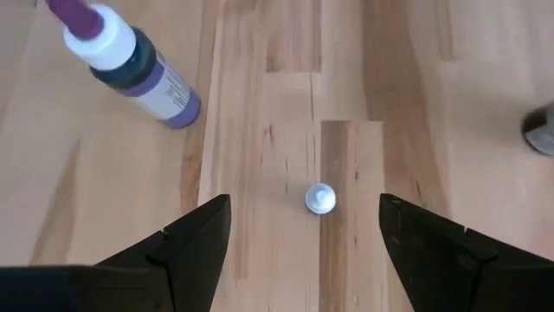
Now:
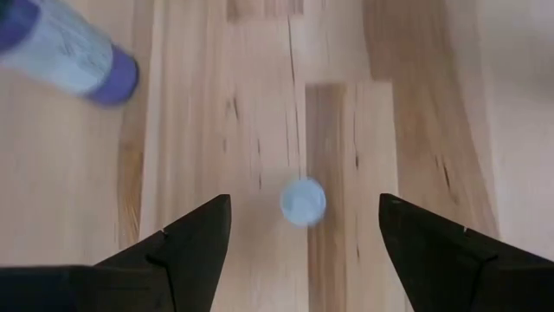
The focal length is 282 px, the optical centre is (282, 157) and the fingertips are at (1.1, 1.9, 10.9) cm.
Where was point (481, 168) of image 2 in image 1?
[442, 184]
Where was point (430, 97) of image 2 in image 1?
[409, 134]
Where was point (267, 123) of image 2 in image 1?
[292, 146]
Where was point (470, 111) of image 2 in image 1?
[436, 145]
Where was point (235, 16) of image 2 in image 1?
[273, 70]
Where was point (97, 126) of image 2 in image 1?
[166, 143]
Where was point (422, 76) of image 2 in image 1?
[404, 119]
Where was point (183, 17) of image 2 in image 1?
[233, 69]
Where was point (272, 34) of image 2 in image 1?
[298, 83]
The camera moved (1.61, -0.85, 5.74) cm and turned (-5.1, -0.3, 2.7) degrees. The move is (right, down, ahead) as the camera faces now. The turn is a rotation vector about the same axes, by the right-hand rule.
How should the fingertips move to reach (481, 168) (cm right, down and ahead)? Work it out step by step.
Match in image 1: (442, 184)
Lens distortion: small
Without the rotation = (442, 184) rotated by (5.1, 0.3, -2.7) degrees = (444, 151)
Parallax in x = 444 - 481 = -37 px
Pixels from centre = 444 - 282 = 162 px
Depth = (focal length * move right - pixels from centre * move ahead) / parallax = (282 * 1.61 - 162 * 5.74) / (-37) = (454.02 - 929.88) / (-37) = -475.86 / (-37) = 12.9 cm
Right of the camera = (x - centre x) * depth / focal length = (481 - 282) * 12.9 / 282 = 9.1 cm
Down from the camera = (y - centre y) * depth / focal length = (168 - 157) * 12.9 / 282 = 0.5 cm
Offset = (right, down, depth) - fingertips = (9.1, 0.5, 12.9) - (1.1, 1.9, 10.9) = (8.0, -1.4, 2.0) cm
Between the fingers? no
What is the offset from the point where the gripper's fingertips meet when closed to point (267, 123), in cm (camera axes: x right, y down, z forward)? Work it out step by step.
Match in image 1: (292, 146)
Lens distortion: small, but the parallax is too slight for a reliable depth
Depth ~ 14.7 cm
Right of the camera = (x - centre x) * depth / focal length = (267 - 282) * 14.7 / 282 = -0.8 cm
Down from the camera = (y - centre y) * depth / focal length = (123 - 157) * 14.7 / 282 = -1.8 cm
Offset = (right, down, depth) - fingertips = (-0.8, -1.8, 14.7) - (1.1, 1.9, 10.9) = (-1.9, -3.7, 3.8) cm
Between the fingers? no
